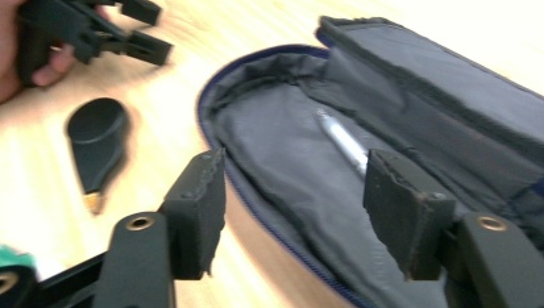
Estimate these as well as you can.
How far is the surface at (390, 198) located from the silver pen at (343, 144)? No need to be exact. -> About 11 centimeters
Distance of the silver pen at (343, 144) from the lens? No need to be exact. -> About 20 centimeters
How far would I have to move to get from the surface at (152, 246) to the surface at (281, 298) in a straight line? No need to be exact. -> About 12 centimeters
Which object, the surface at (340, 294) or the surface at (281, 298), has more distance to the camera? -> The surface at (281, 298)
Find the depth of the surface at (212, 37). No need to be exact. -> About 31 centimeters
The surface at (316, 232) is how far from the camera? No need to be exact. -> About 16 centimeters
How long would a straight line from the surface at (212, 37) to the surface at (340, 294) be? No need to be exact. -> About 28 centimeters
